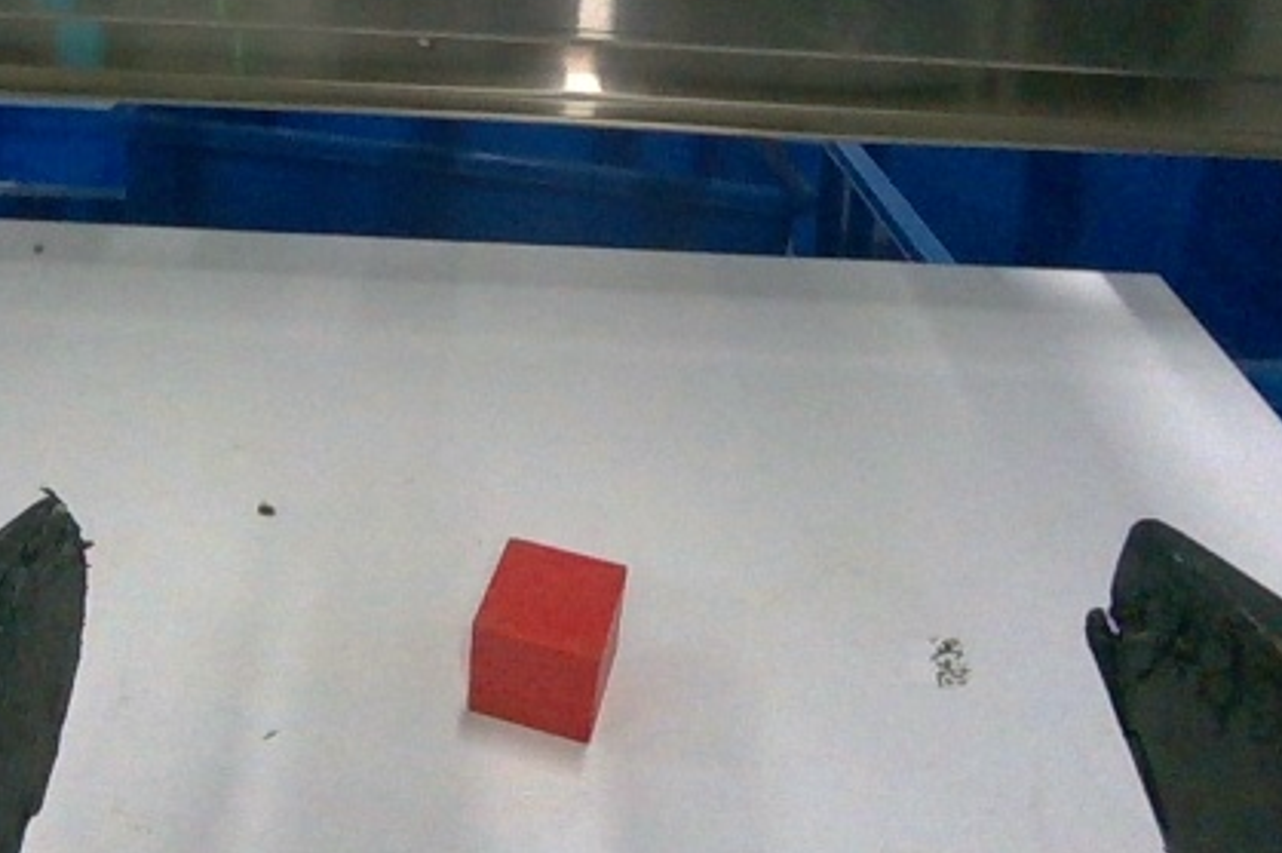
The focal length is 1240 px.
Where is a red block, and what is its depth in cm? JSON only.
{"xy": [544, 627], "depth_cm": 32.5}
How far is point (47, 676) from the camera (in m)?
0.09
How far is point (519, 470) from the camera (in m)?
0.43
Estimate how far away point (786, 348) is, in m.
0.51
